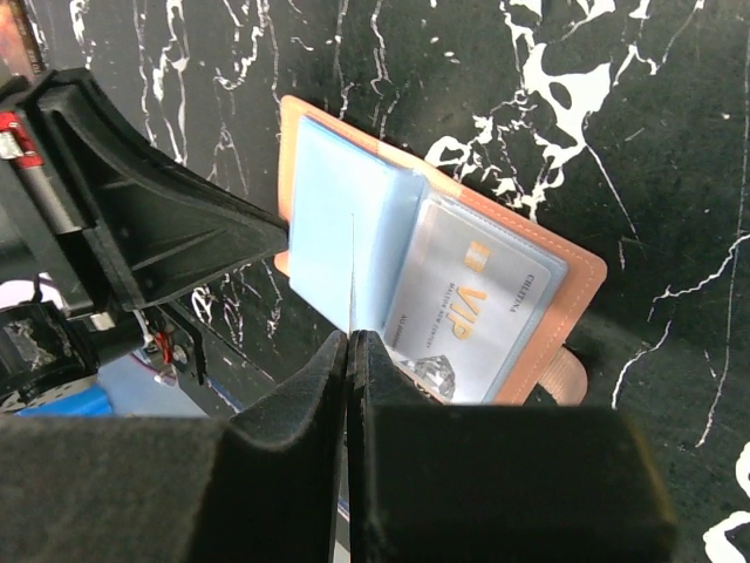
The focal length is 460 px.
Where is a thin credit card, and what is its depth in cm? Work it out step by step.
Pixel: (477, 286)
Edges: (401, 273), (525, 342)
Apparent size = sqrt((525 - 401)**2 + (342 - 273)**2) = 142 px
Actual size ~ 5.9 cm
Depth = focal length * actual size / apparent size = 460 * 5.9 / 142 = 19.1 cm
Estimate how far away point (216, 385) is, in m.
0.430
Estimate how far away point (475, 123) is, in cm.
16.6
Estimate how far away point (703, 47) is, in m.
0.117
